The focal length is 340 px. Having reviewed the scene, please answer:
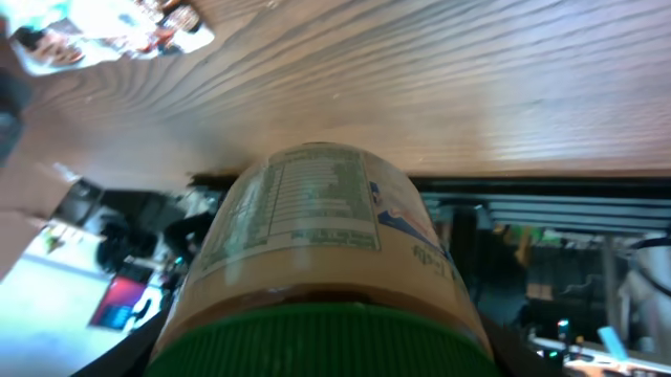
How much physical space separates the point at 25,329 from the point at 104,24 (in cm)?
418.2

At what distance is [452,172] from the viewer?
1.037 feet

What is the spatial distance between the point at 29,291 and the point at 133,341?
168.08 inches

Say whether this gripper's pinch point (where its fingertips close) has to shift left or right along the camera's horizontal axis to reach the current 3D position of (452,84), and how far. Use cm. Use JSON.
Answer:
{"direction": "right", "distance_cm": 7.9}

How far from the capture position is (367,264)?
0.220 ft

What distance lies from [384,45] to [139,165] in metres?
0.512

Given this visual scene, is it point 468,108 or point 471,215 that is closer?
point 468,108

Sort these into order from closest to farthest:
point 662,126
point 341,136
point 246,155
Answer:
point 662,126 → point 341,136 → point 246,155

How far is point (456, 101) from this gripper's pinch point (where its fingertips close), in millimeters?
189

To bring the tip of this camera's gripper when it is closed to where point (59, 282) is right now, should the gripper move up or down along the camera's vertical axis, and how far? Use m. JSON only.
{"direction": "down", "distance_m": 0.903}

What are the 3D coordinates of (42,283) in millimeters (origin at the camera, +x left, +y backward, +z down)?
(2782, -3228, 928)

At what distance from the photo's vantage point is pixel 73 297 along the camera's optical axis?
333.8 cm

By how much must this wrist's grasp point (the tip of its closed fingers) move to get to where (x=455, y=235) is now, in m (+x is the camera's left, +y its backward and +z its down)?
(-0.121, -0.238, 0.013)

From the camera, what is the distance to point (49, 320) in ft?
10.525

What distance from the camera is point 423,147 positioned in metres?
0.294

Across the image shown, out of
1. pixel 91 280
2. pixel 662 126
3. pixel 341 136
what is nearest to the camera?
pixel 662 126

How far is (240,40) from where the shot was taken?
0.240 m

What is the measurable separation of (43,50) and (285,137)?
0.200m

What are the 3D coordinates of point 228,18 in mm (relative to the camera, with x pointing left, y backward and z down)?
(70, -225, -112)

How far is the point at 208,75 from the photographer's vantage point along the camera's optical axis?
290mm

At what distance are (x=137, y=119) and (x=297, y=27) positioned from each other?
11.42 inches

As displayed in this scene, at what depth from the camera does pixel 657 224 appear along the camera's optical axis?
26.5 cm

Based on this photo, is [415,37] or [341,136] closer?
[415,37]

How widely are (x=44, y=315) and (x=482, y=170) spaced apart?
167.40 inches

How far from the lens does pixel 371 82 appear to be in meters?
0.241

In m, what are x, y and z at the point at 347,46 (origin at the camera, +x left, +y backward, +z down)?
(-0.010, -0.218, -0.090)

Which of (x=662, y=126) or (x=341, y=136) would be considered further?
(x=341, y=136)
